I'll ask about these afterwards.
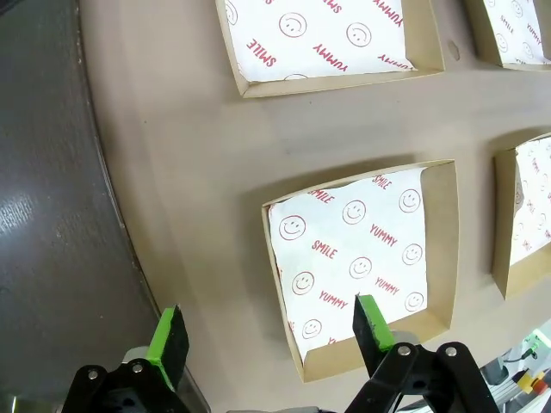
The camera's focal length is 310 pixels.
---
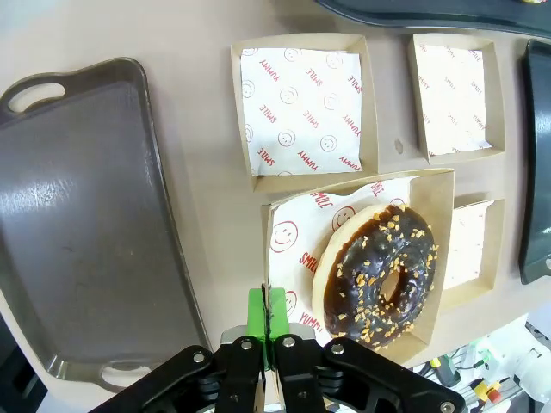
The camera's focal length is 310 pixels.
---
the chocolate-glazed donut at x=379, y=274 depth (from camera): 16cm.
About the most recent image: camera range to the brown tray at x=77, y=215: 31cm.
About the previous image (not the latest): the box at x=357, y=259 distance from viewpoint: 22cm.
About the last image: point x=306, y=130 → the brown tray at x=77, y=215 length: 27cm.
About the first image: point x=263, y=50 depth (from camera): 18cm.
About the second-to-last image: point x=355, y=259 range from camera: 22cm.
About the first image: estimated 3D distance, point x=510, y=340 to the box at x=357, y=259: 28cm.
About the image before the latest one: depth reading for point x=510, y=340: 29cm.
